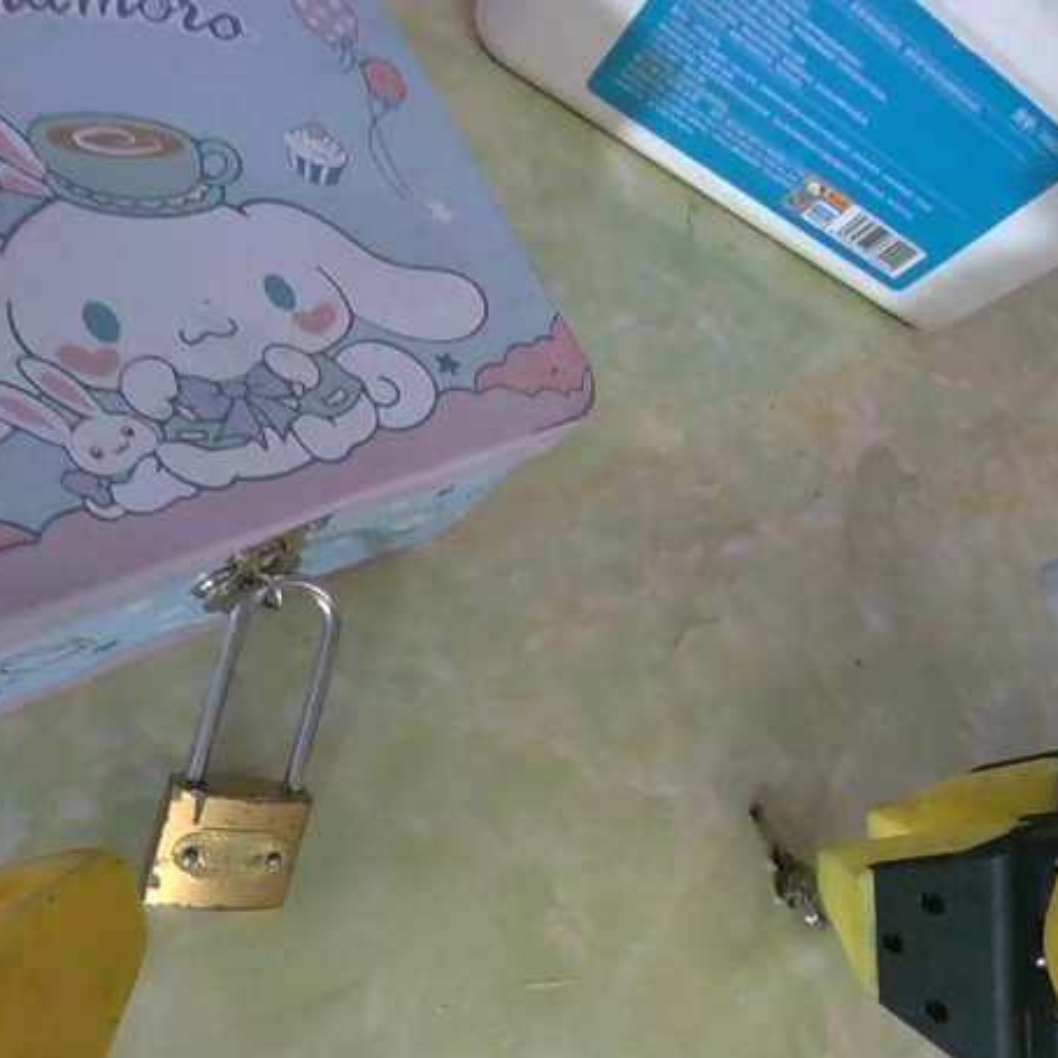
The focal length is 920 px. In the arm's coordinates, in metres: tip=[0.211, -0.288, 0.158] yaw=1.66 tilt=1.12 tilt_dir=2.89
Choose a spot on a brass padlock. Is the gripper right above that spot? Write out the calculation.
Brass padlock: at (226, 845)
Spot straight below the gripper: (227, 948)
Error right in the image ≈ -0.008 m
Error up in the image ≈ 0.018 m
Image right, in the arm's axes = (cos(yaw), sin(yaw)) = (cos(1.66), sin(1.66)) = (-0.089, 0.996)
Image up, in the arm's axes = (-sin(yaw), cos(yaw)) = (-0.996, -0.089)
Move = error right * image right + error up * image up = -0.008 * (-0.089, 0.996) + 0.018 * (-0.996, -0.089) = (-0.017, -0.010) m
New position = tip + move = (0.211, -0.288) + (-0.017, -0.010) = (0.194, -0.298) m
Length of the move = sqrt((-0.017)^2 + (-0.010)^2) = 0.01972 m
Lined up (within 0.02 m)? 0.01972 < 0.02, so yes
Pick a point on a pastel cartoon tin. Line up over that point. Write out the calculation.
Pastel cartoon tin: at (140, 349)
Spot straight below the gripper: (227, 948)
Error right in the image ≈ -0.052 m
Error up in the image ≈ 0.089 m
Image right, in the arm's axes = (cos(yaw), sin(yaw)) = (cos(1.66), sin(1.66)) = (-0.089, 0.996)
Image up, in the arm's axes = (-sin(yaw), cos(yaw)) = (-0.996, -0.089)
Move = error right * image right + error up * image up = -0.052 * (-0.089, 0.996) + 0.089 * (-0.996, -0.089) = (-0.084, -0.060) m
New position = tip + move = (0.211, -0.288) + (-0.084, -0.060) = (0.127, -0.348) m
Length of the move = sqrt((-0.084)^2 + (-0.060)^2) = 0.103 m
Already lined up (within 0.02 m)? 0.103 >= 0.02, so no
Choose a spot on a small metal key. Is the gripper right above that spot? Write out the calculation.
Small metal key: at (784, 863)
Spot straight below the gripper: (227, 948)
Error right in the image ≈ 0.168 m
Error up in the image ≈ 0.036 m
Image right, in the arm's axes = (cos(yaw), sin(yaw)) = (cos(1.66), sin(1.66)) = (-0.089, 0.996)
Image up, in the arm's axes = (-sin(yaw), cos(yaw)) = (-0.996, -0.089)
Move = error right * image right + error up * image up = 0.168 * (-0.089, 0.996) + 0.036 * (-0.996, -0.089) = (-0.051, 0.164) m
New position = tip + move = (0.211, -0.288) + (-0.051, 0.164) = (0.160, -0.124) m
Length of the move = sqrt((-0.051)^2 + 0.164^2) = 0.172 m
Lined up (within 0.02 m)? 0.172 >= 0.02, so no
